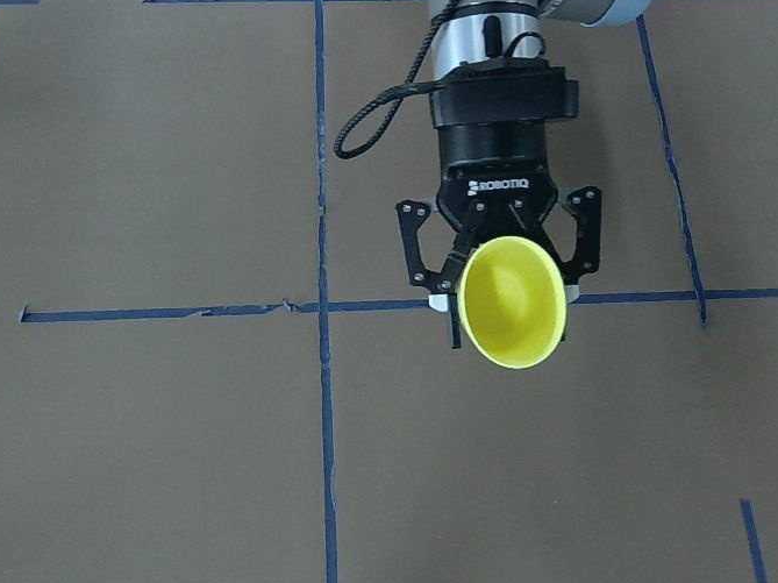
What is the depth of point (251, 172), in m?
0.887
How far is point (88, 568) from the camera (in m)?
0.725
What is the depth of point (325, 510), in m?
0.753
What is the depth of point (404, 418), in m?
0.790
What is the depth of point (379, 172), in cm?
90.2
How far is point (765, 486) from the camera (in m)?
0.779
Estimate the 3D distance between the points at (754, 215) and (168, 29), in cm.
71.3
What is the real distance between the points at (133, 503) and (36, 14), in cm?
58.2
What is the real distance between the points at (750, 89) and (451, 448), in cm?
56.7
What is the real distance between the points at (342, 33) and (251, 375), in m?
0.425
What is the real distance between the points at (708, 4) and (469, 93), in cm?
68.9
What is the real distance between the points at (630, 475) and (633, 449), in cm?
2.4
